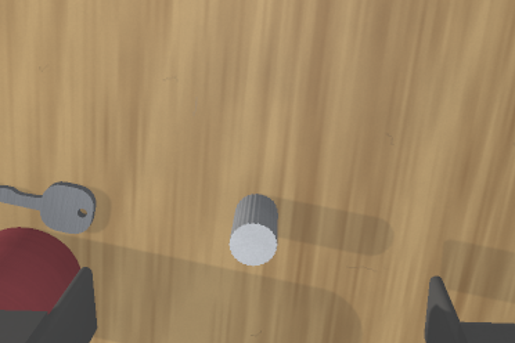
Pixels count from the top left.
**Tell me the along-axis distance from the gripper's tips to the cap.**
approximately 1.7 inches

**Tell me the along-axis distance from the gripper's tips to the key.**
approximately 2.6 inches

**Tell me the along-axis distance from the gripper's tips to the spot at column 374, row 50.**
approximately 2.9 inches

**Tell me the along-axis distance from the gripper's tips to the cylinder.**
approximately 1.2 inches

**Tell me the along-axis distance from the gripper's tips to the spot at column 266, row 73.**
approximately 2.8 inches

**Tell me how to nudge the arm so it's aiming right at the key.**
left: 3.6 inches, then up: 0.1 inches

**how far to strafe and how far to raise or lower to aim at the cap**
left: 0.2 inches, then up: 0.1 inches

